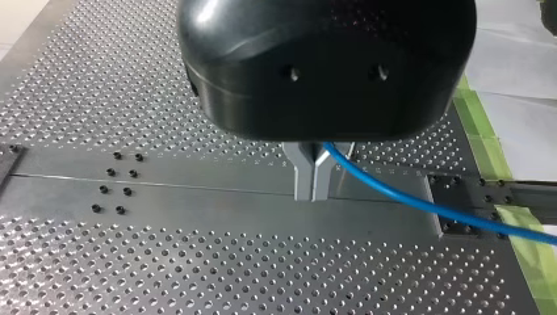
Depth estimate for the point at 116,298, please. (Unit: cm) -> approximately 44.3 cm
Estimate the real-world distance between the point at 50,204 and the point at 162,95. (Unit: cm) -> approximately 24.4 cm
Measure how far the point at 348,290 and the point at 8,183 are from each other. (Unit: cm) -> approximately 45.7 cm
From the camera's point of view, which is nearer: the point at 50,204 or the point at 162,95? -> the point at 50,204
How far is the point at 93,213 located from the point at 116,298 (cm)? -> approximately 12.1 cm
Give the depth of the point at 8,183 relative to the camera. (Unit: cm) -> approximately 52.4 cm
